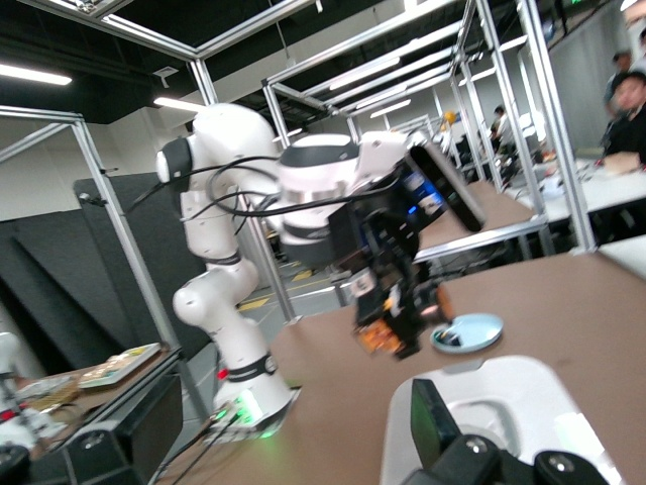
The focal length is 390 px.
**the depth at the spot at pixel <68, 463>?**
99 mm.

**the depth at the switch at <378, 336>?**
387 mm.

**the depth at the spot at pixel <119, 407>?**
1504 mm.

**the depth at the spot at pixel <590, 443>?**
414 mm.

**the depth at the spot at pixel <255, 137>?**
644 mm.

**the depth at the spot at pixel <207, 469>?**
859 mm.

